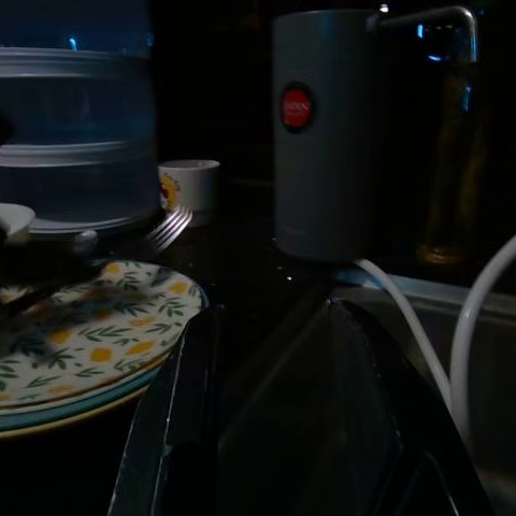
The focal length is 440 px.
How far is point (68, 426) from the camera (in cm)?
21.2
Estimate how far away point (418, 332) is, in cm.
31.0
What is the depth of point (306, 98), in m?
0.432
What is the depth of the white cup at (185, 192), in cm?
58.4
